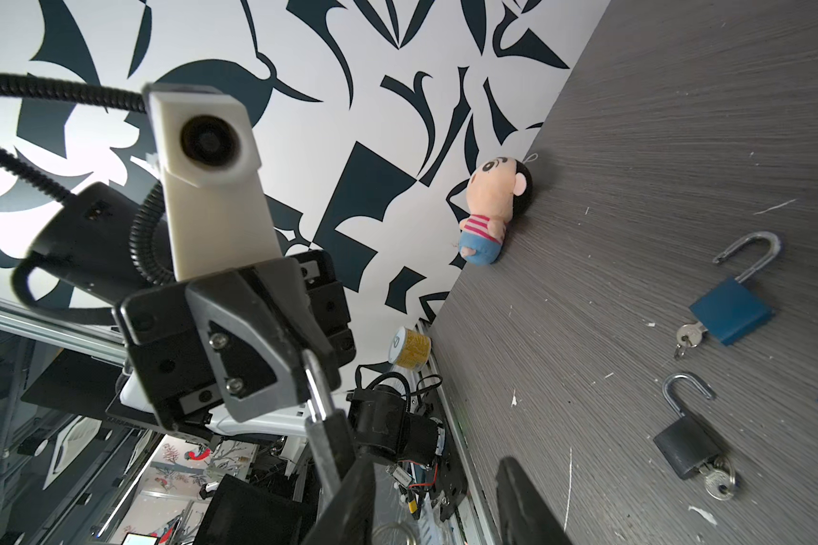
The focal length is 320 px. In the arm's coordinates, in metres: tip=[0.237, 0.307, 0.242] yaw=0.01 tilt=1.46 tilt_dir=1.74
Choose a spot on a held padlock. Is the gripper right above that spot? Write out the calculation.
Held padlock: pixel (320, 396)
Where the gripper would land: (433, 472)
Gap right in the picture ≈ -0.014 m
Gap up in the picture ≈ 0.019 m
Picture right, in the arm's axes = (cos(yaw), sin(yaw)) = (cos(0.01), sin(0.01)) = (1.000, 0.010)
Picture up, in the arm's axes = (-sin(yaw), cos(yaw)) = (-0.010, 1.000)
Move = gap right × picture right + gap up × picture up = -0.014 × (1.000, 0.010) + 0.019 × (-0.010, 1.000) = (-0.014, 0.019) m
New position = tip + move = (0.237, 0.307) + (-0.014, 0.019) = (0.223, 0.326) m
Distance to move = √((-0.014)² + 0.019²) = 0.024 m
Lined up (within 0.02 m)? 0.024 ≥ 0.02, so no
